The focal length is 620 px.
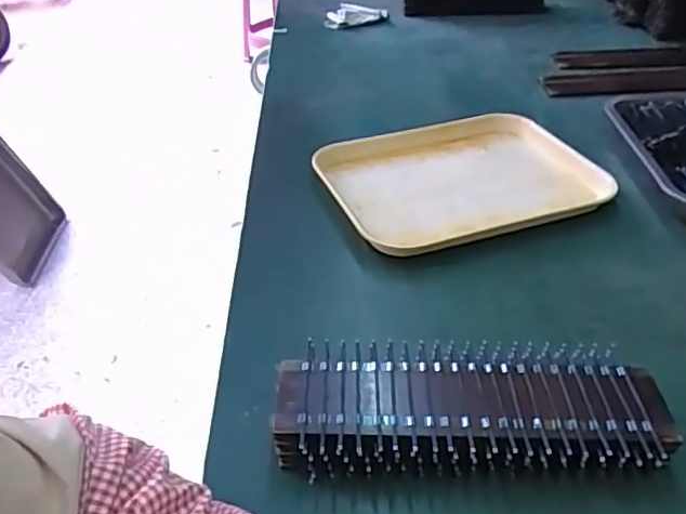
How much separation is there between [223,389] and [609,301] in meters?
0.354

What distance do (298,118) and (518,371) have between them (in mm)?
474

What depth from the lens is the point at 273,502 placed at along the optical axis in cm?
41.9

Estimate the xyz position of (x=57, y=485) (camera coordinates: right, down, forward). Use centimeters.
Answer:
(-14.9, 11.9, 31.8)

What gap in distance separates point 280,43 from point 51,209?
1165 mm

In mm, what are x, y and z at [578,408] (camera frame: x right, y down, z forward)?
(161, 104, 428)

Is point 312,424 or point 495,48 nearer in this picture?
point 312,424

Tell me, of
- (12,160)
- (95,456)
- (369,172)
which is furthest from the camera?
(12,160)

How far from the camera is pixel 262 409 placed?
47.2cm

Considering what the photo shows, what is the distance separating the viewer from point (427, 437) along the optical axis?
16.17 inches

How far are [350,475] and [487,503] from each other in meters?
0.093

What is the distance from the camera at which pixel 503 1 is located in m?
1.194

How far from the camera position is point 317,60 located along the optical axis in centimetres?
102.0

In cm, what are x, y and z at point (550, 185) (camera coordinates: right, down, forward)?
(23.5, -8.1, 70.7)

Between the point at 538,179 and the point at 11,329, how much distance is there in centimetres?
142.4

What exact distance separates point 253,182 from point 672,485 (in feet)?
1.633

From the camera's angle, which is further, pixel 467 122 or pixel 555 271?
pixel 467 122

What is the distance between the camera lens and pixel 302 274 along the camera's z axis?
61.3 centimetres

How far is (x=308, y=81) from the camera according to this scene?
0.919 m

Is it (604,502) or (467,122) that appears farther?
(467,122)

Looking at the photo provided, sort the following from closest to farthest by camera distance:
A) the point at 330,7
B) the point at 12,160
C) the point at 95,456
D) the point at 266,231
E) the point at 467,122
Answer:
the point at 95,456, the point at 266,231, the point at 467,122, the point at 330,7, the point at 12,160

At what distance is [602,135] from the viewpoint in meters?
0.843

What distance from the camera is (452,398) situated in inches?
17.05
